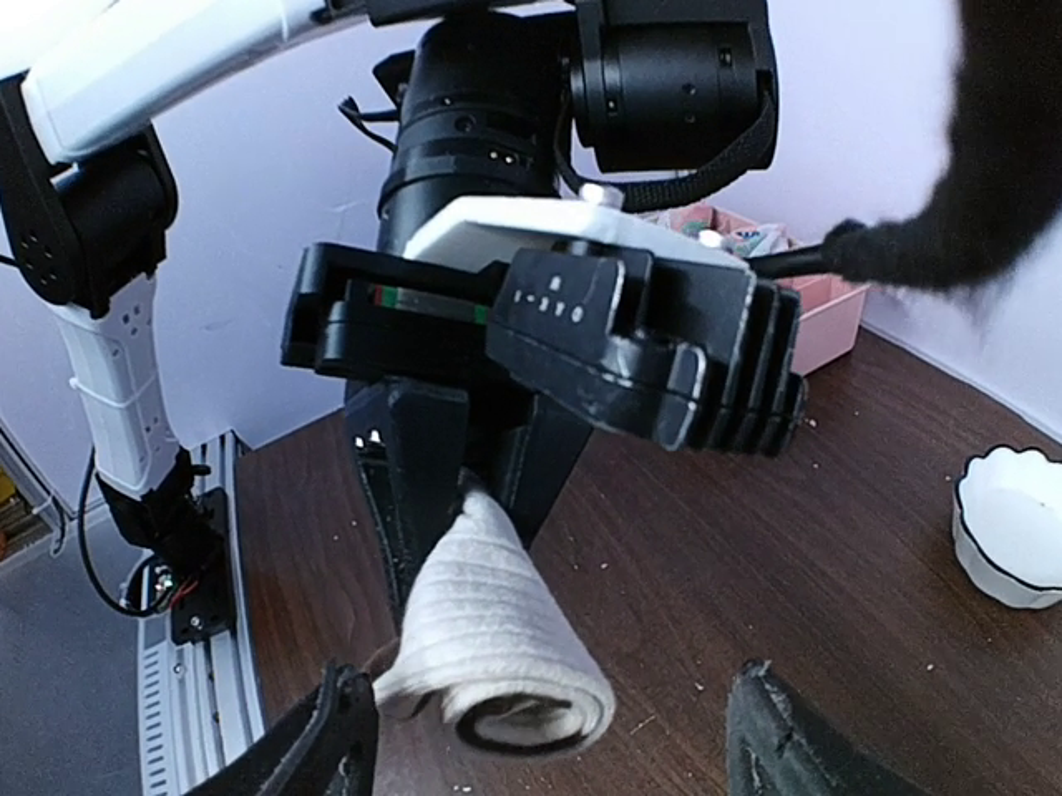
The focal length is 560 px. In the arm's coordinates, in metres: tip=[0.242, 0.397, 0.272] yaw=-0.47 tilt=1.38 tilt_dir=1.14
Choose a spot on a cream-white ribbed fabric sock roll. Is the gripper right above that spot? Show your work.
Cream-white ribbed fabric sock roll: at (492, 647)
Going straight down, the gripper lands at: (548, 695)
Gap right in the image ≈ -0.008 m
Gap up in the image ≈ 0.007 m
Image right, in the arm's axes = (cos(yaw), sin(yaw)) = (cos(-0.47), sin(-0.47)) = (0.892, -0.453)
Image up, in the arm's axes = (-sin(yaw), cos(yaw)) = (0.453, 0.892)
Move = gap right × image right + gap up × image up = -0.008 × (0.892, -0.453) + 0.007 × (0.453, 0.892) = (-0.004, 0.010) m
Goal = tip + move = (0.242, 0.397) + (-0.004, 0.010) = (0.238, 0.407) m
Distance to move = √((-0.004)² + 0.010²) = 0.011 m
Lined up (within 0.02 m)? 0.011 < 0.02, so yes
